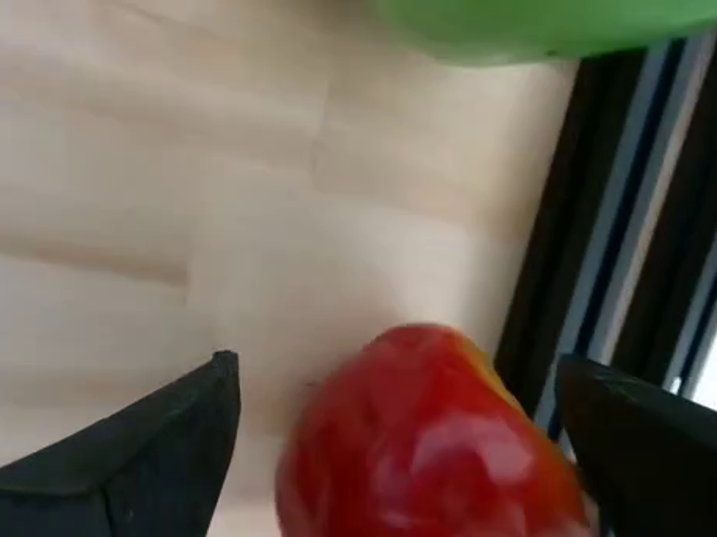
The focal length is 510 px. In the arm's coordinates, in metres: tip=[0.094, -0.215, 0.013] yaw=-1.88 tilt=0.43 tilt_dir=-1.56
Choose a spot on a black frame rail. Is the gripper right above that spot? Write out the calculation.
Black frame rail: at (598, 236)
Where the gripper would land: (408, 371)
Gap right in the image: about 0.057 m
Gap up in the image: about 0.026 m
Image right, in the arm's axes = (cos(yaw), sin(yaw)) = (cos(-1.88), sin(-1.88)) = (-0.304, -0.953)
Image up, in the arm's axes = (-sin(yaw), cos(yaw)) = (0.953, -0.304)
Move = gap right * image right + gap up * image up = 0.057 * (-0.304, -0.953) + 0.026 * (0.953, -0.304) = (0.007, -0.062) m
New position = tip + move = (0.094, -0.215) + (0.007, -0.062) = (0.101, -0.277) m
Distance to move = sqrt(0.007^2 + (-0.062)^2) = 0.062 m
Lined up (within 0.02 m)? 0.062 >= 0.02, so no
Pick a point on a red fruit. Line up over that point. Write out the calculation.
Red fruit: at (427, 456)
Where the gripper would land: (408, 371)
Gap right in the image: about -0.007 m, ignoring height (the point only appears right of the landing spot because of the viewpoint)
Gap up in the image: about -0.007 m
Image right, in the arm's axes = (cos(yaw), sin(yaw)) = (cos(-1.88), sin(-1.88)) = (-0.304, -0.953)
Image up, in the arm's axes = (-sin(yaw), cos(yaw)) = (0.953, -0.304)
Move = gap right * image right + gap up * image up = -0.007 * (-0.304, -0.953) + (-0.007) * (0.953, -0.304) = (-0.005, 0.009) m
New position = tip + move = (0.094, -0.215) + (-0.005, 0.009) = (0.089, -0.206) m
Distance to move = sqrt((-0.005)^2 + 0.009^2) = 0.010 m
Already lined up (within 0.02 m)? 0.010 < 0.02, so yes
